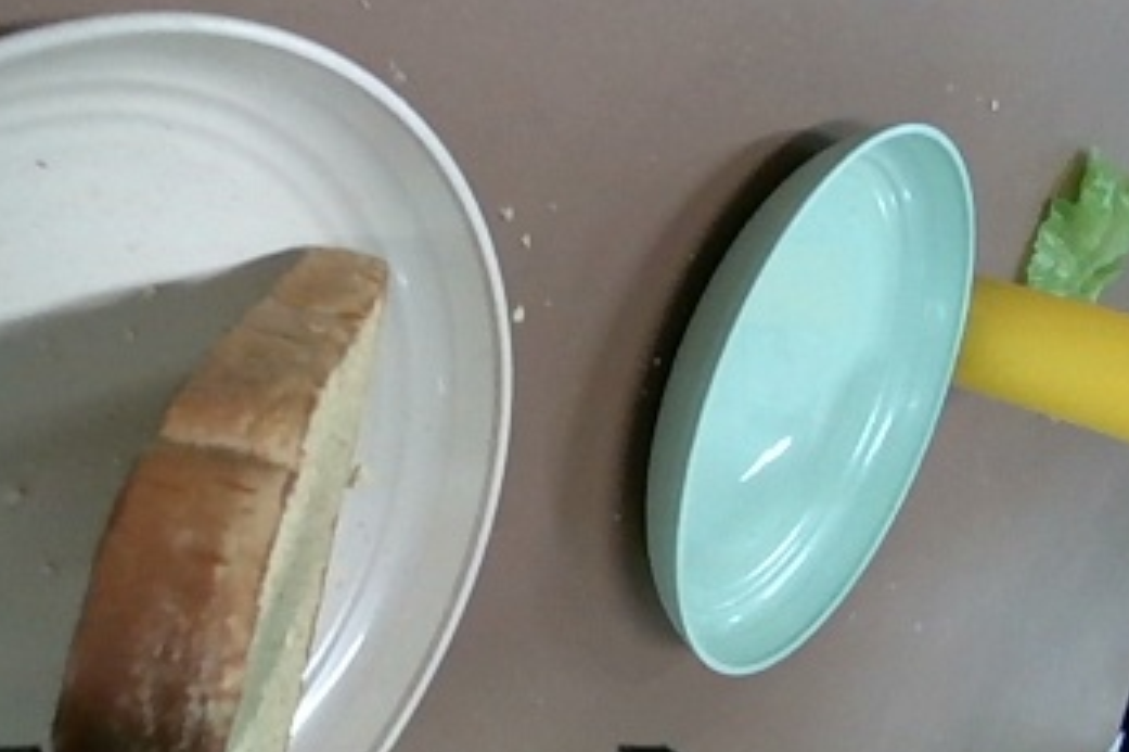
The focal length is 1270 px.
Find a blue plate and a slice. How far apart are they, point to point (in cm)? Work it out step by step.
Blue plate: pixel (808, 385), depth ≈ 46.9 cm
Slice: pixel (187, 662), depth ≈ 14.1 cm
Gap across the image ≈ 17.4 cm
Depth gap = 46.9 − 14.1 = 32.8 cm
Distance = √(gap across the image² + depth gap²) = √(17.4² + 32.8²) = 37.1 cm
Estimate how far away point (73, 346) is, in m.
0.227
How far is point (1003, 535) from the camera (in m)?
0.770
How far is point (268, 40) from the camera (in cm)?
22.1
